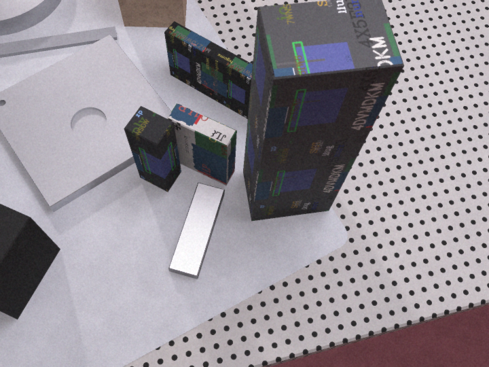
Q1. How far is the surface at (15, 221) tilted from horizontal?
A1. approximately 0°

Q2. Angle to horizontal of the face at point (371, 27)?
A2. approximately 0°

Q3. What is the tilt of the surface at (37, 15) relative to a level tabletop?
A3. approximately 88°

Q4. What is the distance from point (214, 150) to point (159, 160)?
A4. approximately 41 millimetres

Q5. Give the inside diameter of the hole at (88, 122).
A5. approximately 30 millimetres

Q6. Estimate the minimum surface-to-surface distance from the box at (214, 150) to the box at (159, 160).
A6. approximately 6 millimetres

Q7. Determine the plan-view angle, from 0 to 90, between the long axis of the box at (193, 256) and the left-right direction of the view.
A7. approximately 75°

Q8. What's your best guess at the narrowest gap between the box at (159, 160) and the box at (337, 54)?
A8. approximately 52 millimetres

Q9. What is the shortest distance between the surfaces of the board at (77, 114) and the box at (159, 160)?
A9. approximately 6 millimetres

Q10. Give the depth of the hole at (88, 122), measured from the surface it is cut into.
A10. approximately 3 millimetres

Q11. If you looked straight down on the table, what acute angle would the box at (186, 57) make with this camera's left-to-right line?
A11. approximately 33°

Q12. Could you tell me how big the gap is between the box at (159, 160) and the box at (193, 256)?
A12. approximately 19 millimetres

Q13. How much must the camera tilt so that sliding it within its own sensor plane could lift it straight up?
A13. approximately 66°

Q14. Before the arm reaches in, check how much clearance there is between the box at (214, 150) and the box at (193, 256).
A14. approximately 7 millimetres

